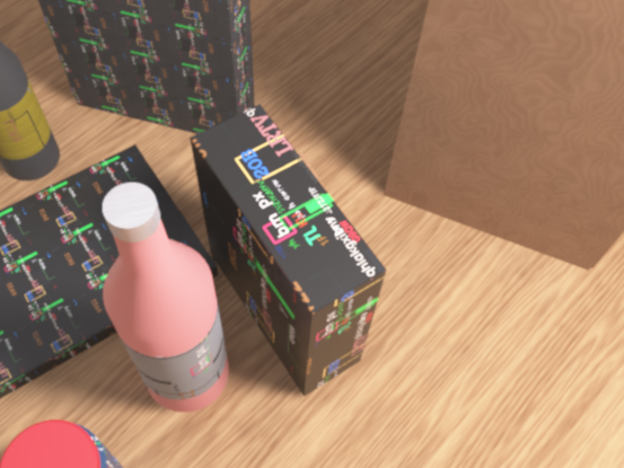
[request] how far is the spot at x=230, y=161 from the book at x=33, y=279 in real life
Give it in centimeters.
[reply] Around 26.4cm.
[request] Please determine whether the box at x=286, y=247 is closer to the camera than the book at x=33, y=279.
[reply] Yes.
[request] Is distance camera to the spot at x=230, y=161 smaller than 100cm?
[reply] Yes.
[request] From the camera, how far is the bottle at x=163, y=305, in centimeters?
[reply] Around 49.0cm.
